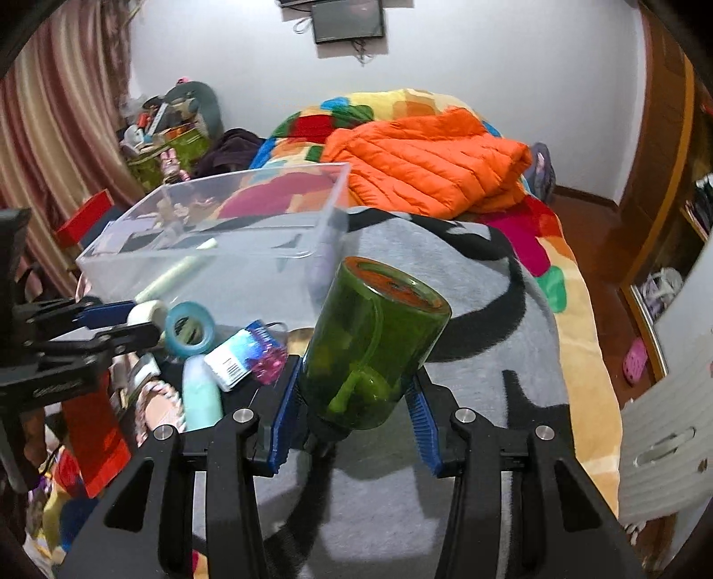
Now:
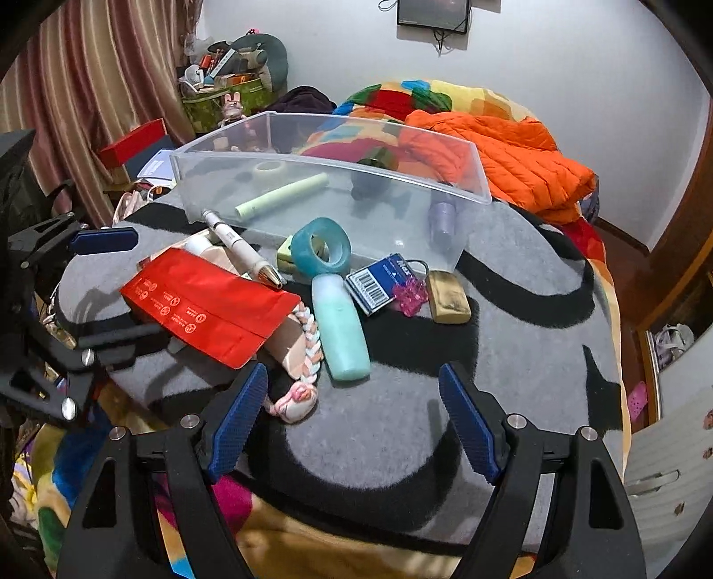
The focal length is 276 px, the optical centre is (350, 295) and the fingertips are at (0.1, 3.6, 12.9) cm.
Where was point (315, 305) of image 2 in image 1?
[183, 388]
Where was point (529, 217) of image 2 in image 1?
[433, 226]
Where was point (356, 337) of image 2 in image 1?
[209, 417]
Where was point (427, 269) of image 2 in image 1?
[287, 331]
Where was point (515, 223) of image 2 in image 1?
[414, 239]
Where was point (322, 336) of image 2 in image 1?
[186, 419]
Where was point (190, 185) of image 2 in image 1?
[100, 283]
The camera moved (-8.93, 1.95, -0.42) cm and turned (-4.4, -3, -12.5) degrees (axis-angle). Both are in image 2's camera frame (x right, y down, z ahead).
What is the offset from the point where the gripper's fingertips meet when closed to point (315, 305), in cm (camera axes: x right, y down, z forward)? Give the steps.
Same point in image 1: (183, 388)
Lens distortion: too large to triangulate
Depth by eye ≈ 16.1 cm
Right of the camera = (x - centre x) · depth / focal length = (315 - 350) · 16.1 / 276 = -2.0 cm
Down from the camera = (y - centre y) · depth / focal length = (305 - 295) · 16.1 / 276 = 0.6 cm
Offset = (right, down, depth) - fingertips = (-2.0, 0.6, 16.1) - (0.1, 3.6, 12.9) = (-2.1, -3.0, 3.2) cm
If I closed now, would that point be between the fingertips? no
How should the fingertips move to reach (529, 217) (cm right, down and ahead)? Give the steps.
Same point in image 1: (433, 226)
Lens distortion: too large to triangulate
Depth by eye ≈ 25.2 cm
Right of the camera ≈ 20.1 cm
Down from the camera ≈ -8.8 cm
Offset = (right, down, depth) - fingertips = (20.1, -8.8, 25.2) - (0.1, 3.6, 12.9) = (20.0, -12.4, 12.3) cm
If I closed now, would that point be between the fingertips? no
